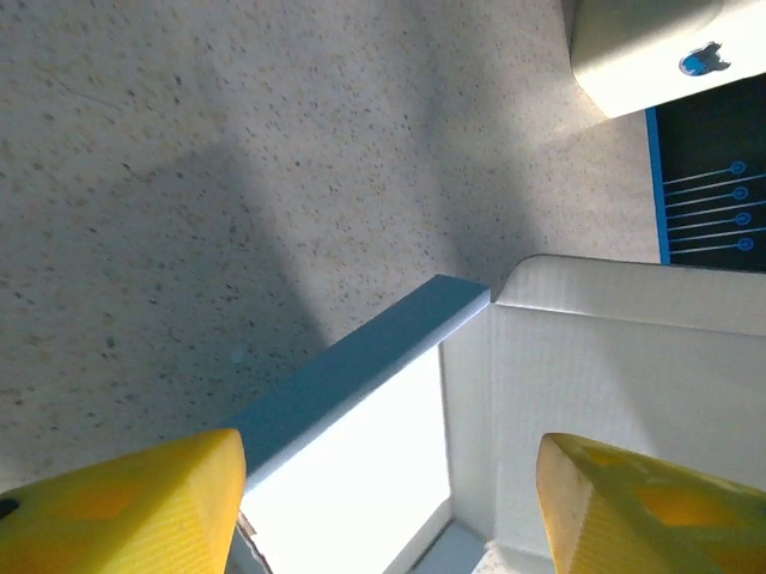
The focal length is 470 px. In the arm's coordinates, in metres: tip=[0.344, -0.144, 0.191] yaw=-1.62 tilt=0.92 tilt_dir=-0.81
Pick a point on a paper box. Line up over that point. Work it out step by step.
Paper box: pixel (391, 455)
Where the gripper would land: (146, 394)
Offset right in the picture ≈ 0.111 m
Offset up in the picture ≈ -0.033 m
Picture right, in the arm's axes = (cos(yaw), sin(yaw)) = (cos(-1.62), sin(-1.62)) = (-0.049, -0.999)
Picture up, in the arm's axes = (-sin(yaw), cos(yaw)) = (0.999, -0.049)
Move = offset right * picture right + offset up * picture up = 0.111 * (-0.049, -0.999) + (-0.033) * (0.999, -0.049) = (-0.038, -0.109) m
New position = tip + move = (0.344, -0.144) + (-0.038, -0.109) = (0.306, -0.253) m
Length of the move = sqrt((-0.038)^2 + (-0.109)^2) = 0.115 m
Lined up to begin with (within 0.02 m)? 0.115 >= 0.02, so no
